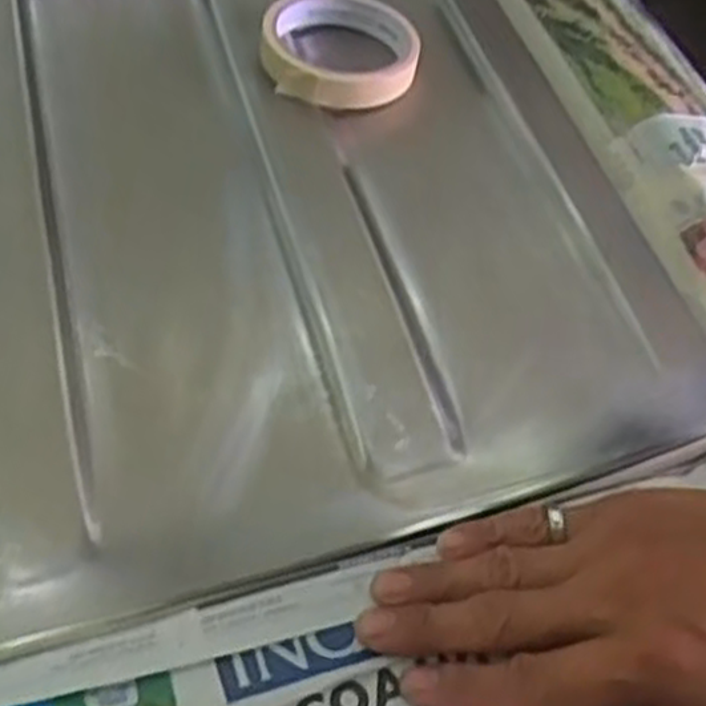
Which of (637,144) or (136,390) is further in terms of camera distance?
(637,144)

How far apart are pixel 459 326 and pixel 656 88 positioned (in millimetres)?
237

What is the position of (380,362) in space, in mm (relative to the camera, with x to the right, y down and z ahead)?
(12, 4, 447)

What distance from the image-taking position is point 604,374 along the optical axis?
0.470 m

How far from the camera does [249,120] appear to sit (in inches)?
22.09

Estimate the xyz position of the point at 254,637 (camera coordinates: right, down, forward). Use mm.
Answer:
(-37, 107, 371)

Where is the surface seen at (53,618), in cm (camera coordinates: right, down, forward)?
(-11.3, 10.0, 37.3)

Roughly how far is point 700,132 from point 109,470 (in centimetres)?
38.1

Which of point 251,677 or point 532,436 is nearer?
point 251,677

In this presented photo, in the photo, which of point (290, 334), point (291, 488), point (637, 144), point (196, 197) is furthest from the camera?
point (637, 144)

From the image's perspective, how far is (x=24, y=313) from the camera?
46.2 centimetres

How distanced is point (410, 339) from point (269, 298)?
0.232 ft

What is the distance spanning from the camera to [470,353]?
460 mm

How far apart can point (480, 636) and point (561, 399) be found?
0.138m

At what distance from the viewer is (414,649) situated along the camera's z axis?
36.3cm

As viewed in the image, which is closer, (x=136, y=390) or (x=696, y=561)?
(x=696, y=561)

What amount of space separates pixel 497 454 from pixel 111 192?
242 mm

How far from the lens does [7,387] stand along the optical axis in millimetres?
430

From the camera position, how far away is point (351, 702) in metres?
0.358

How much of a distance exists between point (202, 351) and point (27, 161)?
6.14 inches

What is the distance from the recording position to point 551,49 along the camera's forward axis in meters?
0.635

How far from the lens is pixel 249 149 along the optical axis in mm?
545

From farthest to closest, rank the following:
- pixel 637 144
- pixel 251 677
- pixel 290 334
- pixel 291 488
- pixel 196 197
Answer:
pixel 637 144, pixel 196 197, pixel 290 334, pixel 291 488, pixel 251 677
